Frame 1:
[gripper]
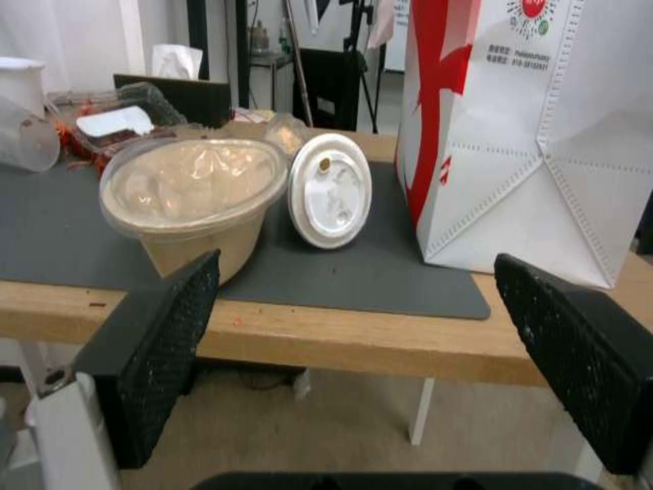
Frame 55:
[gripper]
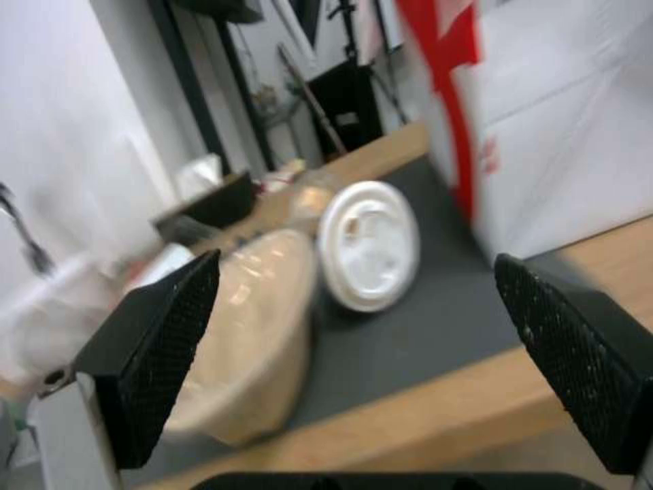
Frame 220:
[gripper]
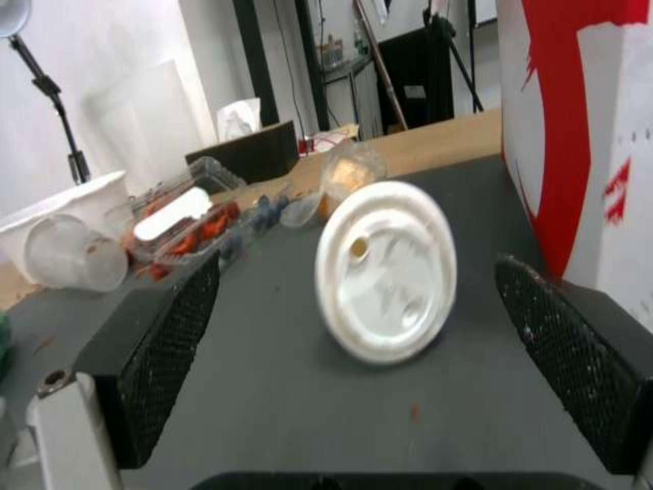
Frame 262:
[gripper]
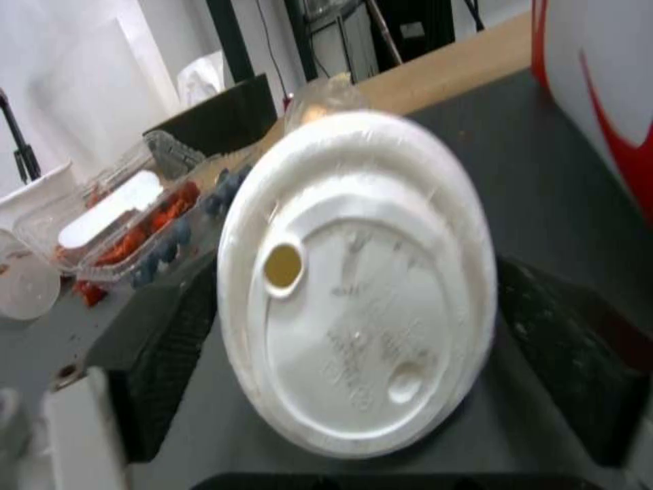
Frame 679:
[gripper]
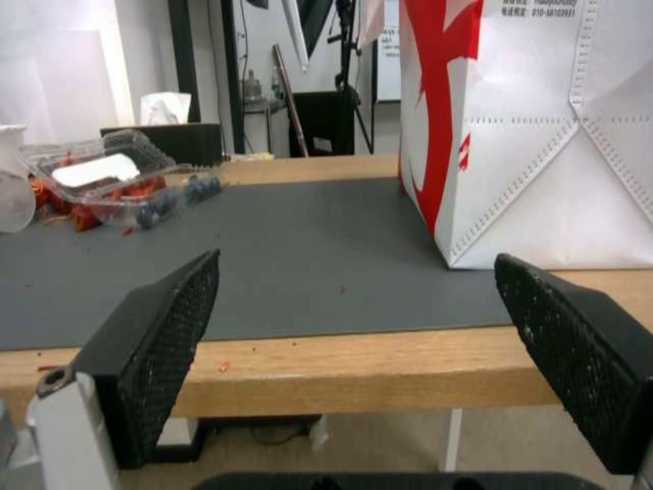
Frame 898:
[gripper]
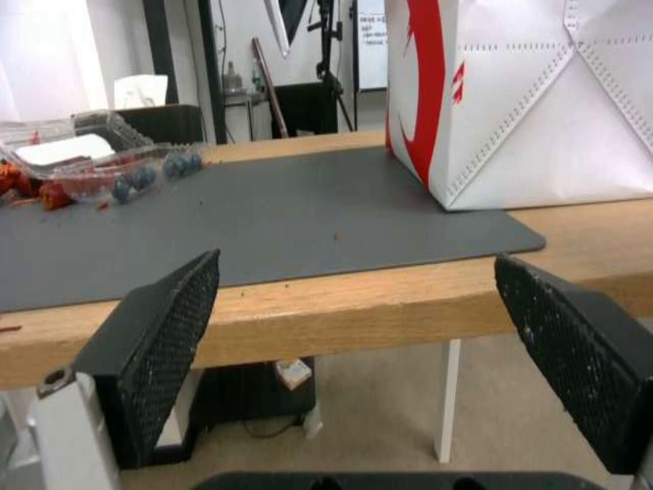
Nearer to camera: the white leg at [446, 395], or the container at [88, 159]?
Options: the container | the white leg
the container
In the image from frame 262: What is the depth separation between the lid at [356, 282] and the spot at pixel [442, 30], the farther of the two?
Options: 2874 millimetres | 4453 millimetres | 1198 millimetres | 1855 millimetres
1855 millimetres
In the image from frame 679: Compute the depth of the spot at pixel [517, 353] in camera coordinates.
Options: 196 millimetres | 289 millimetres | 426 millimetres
196 millimetres
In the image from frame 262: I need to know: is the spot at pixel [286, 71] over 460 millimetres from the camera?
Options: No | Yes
Yes
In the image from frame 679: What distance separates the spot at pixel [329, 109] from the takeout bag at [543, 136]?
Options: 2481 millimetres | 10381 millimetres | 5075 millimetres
2481 millimetres
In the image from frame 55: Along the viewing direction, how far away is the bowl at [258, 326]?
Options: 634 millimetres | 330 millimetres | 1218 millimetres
330 millimetres
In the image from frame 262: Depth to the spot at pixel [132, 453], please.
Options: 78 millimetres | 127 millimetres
78 millimetres
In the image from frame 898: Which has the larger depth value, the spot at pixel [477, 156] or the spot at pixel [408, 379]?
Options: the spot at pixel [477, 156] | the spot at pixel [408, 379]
the spot at pixel [408, 379]
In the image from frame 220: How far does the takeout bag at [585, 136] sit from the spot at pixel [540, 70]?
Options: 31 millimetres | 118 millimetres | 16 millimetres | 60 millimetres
60 millimetres
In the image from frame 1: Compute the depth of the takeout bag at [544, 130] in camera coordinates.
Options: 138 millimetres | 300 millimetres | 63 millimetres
300 millimetres
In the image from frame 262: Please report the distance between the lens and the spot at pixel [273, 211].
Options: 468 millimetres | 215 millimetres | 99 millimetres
99 millimetres
